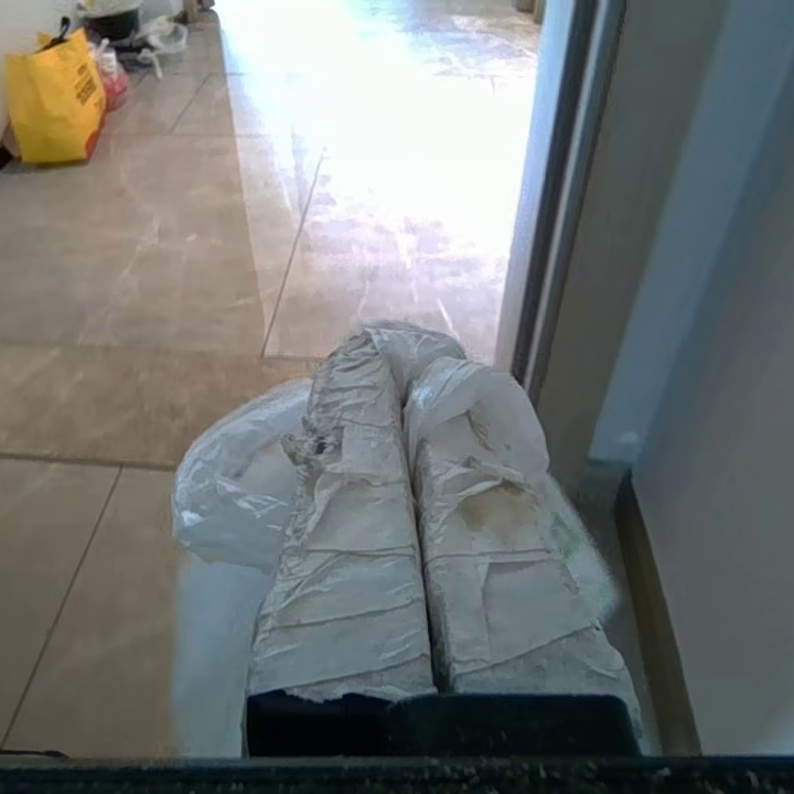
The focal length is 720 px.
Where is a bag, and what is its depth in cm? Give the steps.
Position in the image: (54, 95)
Edges: (7, 106), (98, 82)
Span in the image = √((98 − 7)² + (106 − 82)²) = 94 px
Actual span ≈ 22.7 cm
Distance from the camera = focal length × actual span / span in the image = 720 × 22.7 / 94 = 173.9 cm
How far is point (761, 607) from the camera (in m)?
0.619
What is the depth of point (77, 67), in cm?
167.7
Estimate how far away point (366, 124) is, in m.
1.835
